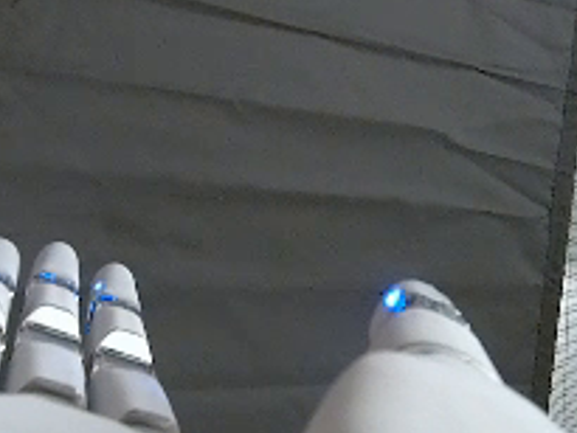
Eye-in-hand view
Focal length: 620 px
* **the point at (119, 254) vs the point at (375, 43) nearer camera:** The point at (119, 254)
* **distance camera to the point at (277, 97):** 70 cm
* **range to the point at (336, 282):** 74 cm
